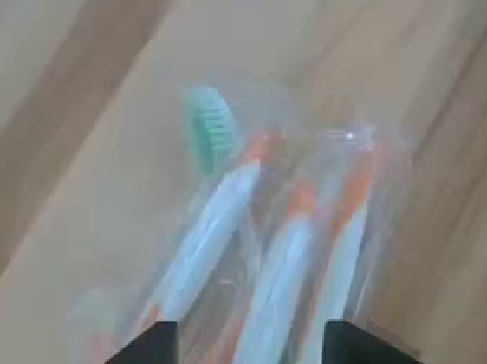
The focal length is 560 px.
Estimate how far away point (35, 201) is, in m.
0.192
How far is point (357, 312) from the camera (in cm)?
18.0
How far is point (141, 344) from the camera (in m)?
0.091
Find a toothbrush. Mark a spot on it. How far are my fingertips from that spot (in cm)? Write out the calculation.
Where the fingertips would meet: pixel (260, 344), depth ≈ 11.0 cm
Toothbrush: pixel (260, 347), depth ≈ 16.8 cm
Ahead = object depth - fingertip depth = 16.8 - 11.0 = 5.8 cm
Right of the fingertips ≈ 0.6 cm
Down from the fingertips ≈ 1.1 cm
Distance = √(ahead² + right² + down²) = √(5.8² + 0.6² + 1.1²) = 5.9 cm
